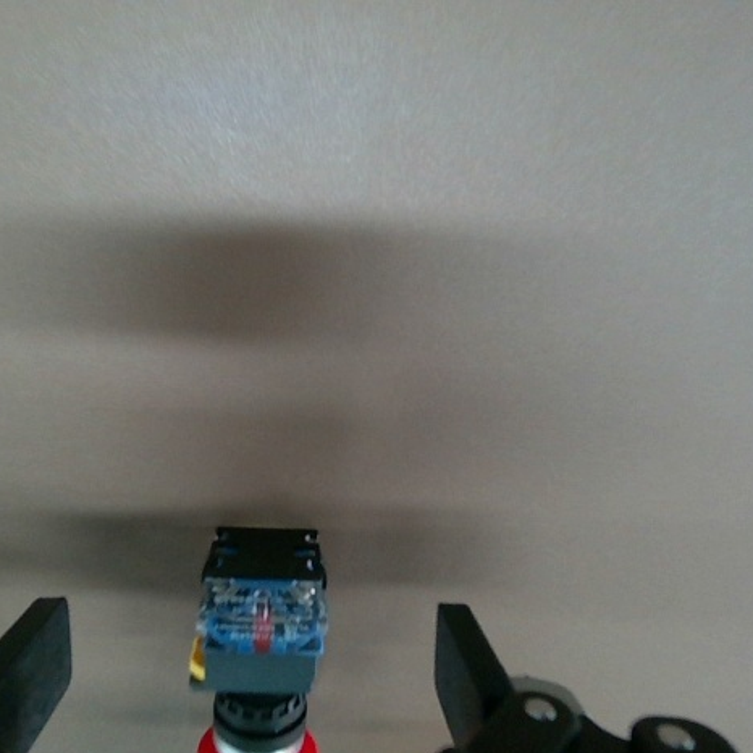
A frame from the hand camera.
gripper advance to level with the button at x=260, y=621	0.009 metres.
